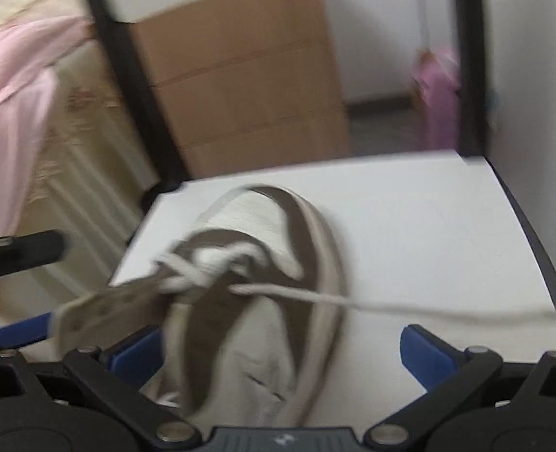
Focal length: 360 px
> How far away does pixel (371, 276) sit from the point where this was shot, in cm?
Approx. 24.8 centimeters.
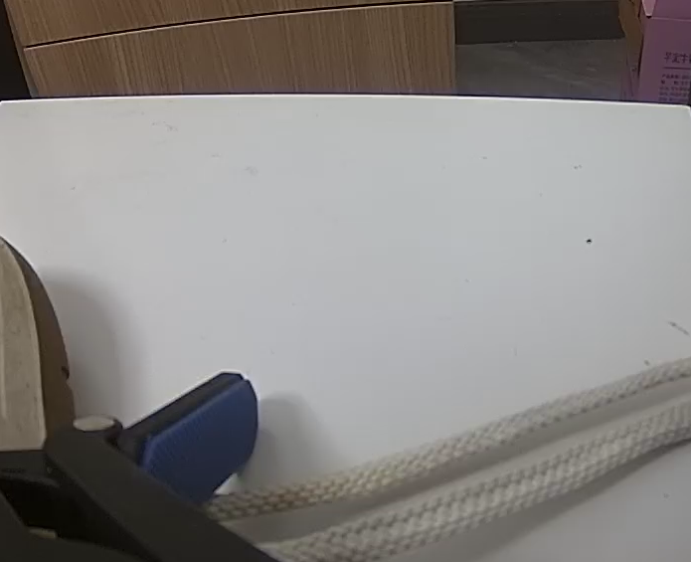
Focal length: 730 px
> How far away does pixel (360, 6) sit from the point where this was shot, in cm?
Approx. 57.6 centimeters.
